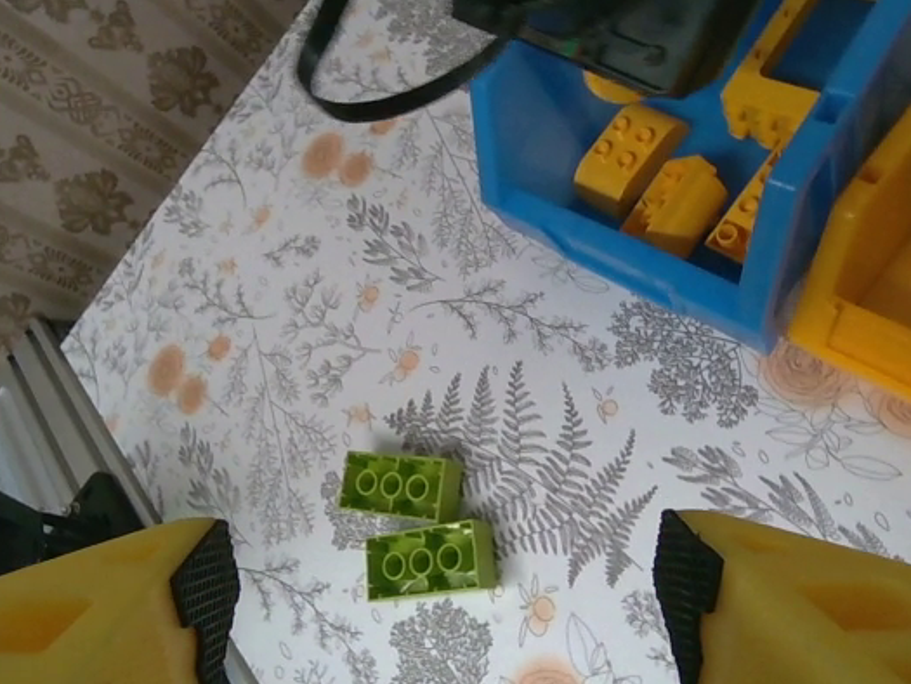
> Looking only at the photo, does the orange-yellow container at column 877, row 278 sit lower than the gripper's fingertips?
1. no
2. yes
1. no
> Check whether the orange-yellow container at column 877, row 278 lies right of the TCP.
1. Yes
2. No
1. Yes
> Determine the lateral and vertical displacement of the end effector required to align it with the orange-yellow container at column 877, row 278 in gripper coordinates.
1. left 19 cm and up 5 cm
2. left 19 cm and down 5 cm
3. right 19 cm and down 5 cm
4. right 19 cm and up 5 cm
3. right 19 cm and down 5 cm
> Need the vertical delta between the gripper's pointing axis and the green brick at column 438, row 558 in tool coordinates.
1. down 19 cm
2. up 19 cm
1. down 19 cm
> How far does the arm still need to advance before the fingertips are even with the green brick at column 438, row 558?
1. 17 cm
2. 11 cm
1. 17 cm
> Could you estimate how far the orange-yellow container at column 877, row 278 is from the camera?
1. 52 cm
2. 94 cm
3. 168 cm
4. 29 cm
4. 29 cm
